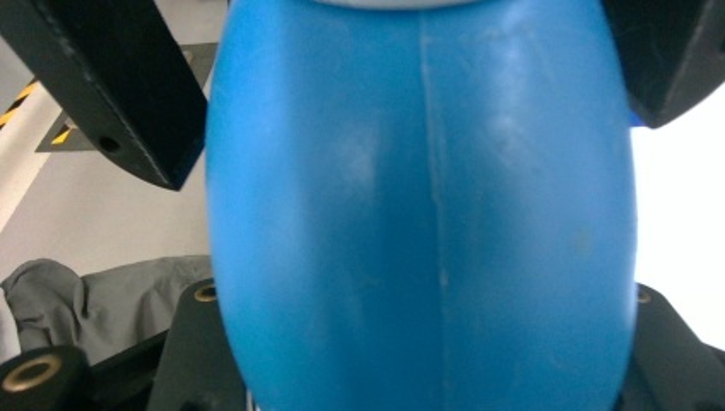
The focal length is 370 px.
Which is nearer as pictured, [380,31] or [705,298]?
[380,31]

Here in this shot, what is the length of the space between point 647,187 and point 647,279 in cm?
8.5

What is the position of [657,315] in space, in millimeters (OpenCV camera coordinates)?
(61, 23, 77)

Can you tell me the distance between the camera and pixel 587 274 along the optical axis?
0.05 m

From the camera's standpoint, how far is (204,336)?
0.07 meters

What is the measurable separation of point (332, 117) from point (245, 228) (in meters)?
0.02

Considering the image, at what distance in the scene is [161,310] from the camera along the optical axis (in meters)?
0.43

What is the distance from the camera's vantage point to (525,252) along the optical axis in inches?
2.09

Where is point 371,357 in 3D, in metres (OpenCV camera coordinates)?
(0.001, 0.023, 0.056)

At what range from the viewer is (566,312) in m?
0.06

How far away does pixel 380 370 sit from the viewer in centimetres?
5.6

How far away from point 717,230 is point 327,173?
0.36 meters

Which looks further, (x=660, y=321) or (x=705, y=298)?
(x=705, y=298)

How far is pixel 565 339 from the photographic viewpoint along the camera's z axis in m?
0.06

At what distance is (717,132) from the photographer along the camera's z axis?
12.97 inches

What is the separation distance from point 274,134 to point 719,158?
414mm

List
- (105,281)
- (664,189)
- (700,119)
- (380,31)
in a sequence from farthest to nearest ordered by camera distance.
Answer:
(105,281) → (700,119) → (664,189) → (380,31)
